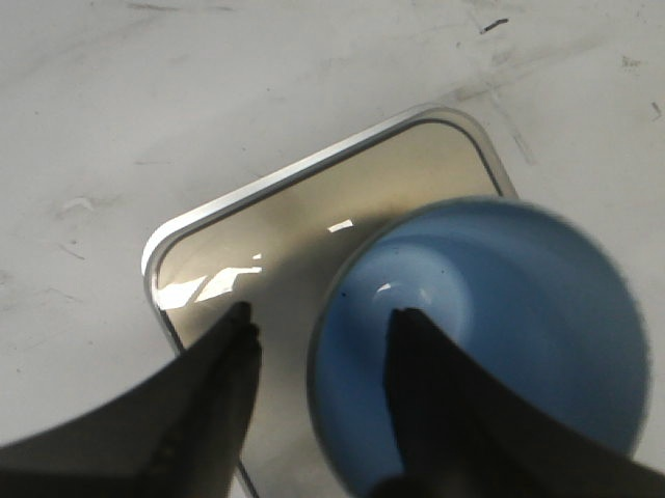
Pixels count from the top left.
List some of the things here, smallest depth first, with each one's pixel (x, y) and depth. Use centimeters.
- blue plastic cup: [527, 295]; 15.8 cm
- beige rectangular tray: [277, 243]; 18.6 cm

